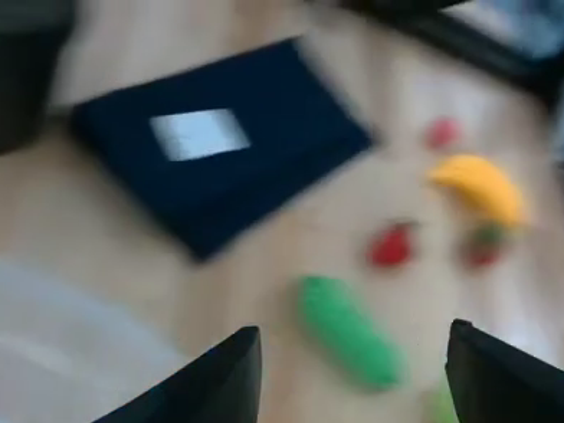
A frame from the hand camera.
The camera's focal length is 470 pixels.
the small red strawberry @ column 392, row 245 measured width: 1 inch
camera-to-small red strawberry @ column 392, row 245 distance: 13 inches
